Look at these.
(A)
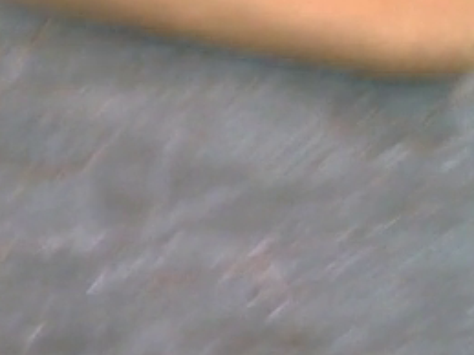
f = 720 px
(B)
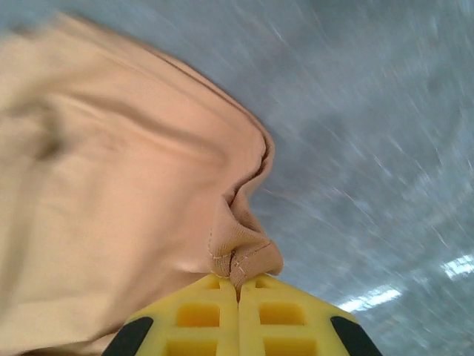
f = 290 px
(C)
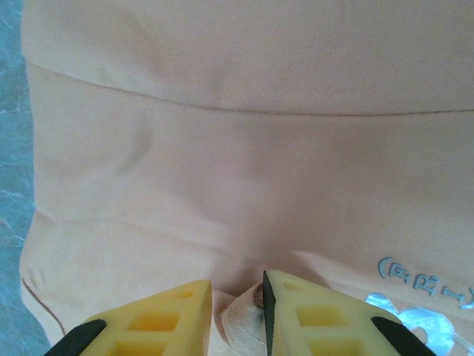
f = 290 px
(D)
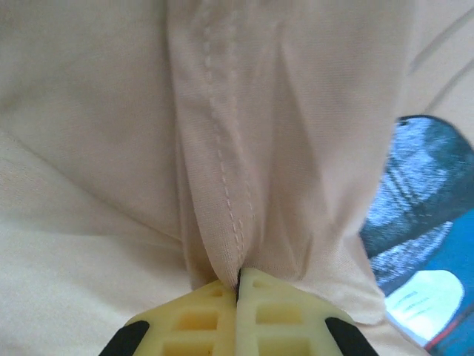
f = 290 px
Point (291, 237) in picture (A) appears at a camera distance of 20.3 cm.
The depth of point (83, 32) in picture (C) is 11.1 cm.
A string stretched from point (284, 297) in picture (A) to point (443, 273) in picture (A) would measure 4.2 cm.
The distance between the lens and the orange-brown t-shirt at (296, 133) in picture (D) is 8.7 cm.
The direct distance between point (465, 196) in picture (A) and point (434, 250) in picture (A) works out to 2.1 cm.
